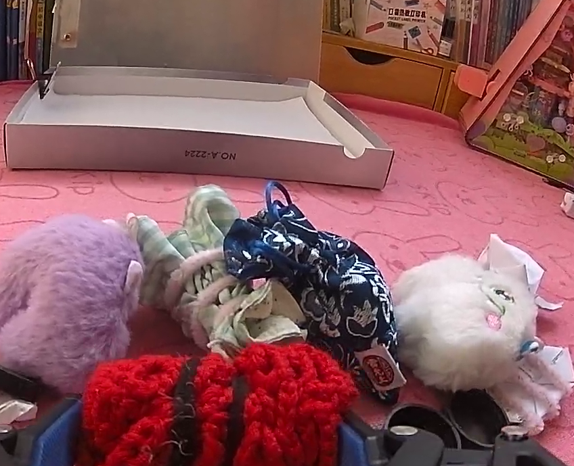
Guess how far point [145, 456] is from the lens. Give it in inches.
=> 4.4
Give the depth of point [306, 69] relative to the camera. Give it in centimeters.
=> 60.1
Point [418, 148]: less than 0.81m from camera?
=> Yes.
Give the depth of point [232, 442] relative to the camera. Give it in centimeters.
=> 11.8
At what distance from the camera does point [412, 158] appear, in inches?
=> 20.7
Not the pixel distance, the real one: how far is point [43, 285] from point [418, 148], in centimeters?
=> 47.8
